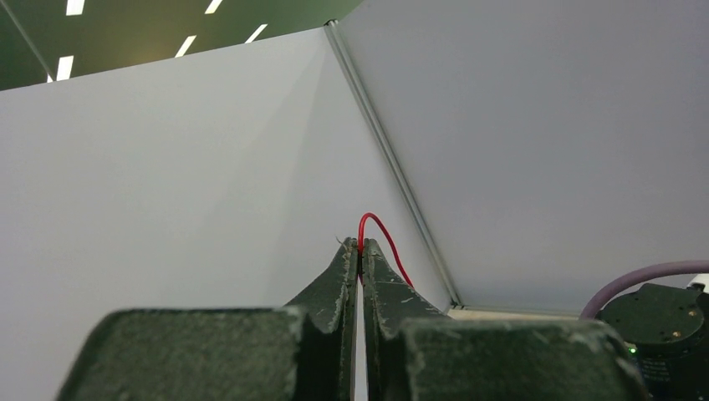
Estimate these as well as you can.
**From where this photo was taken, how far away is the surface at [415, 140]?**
1.013 m

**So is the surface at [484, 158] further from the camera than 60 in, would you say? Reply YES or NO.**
NO

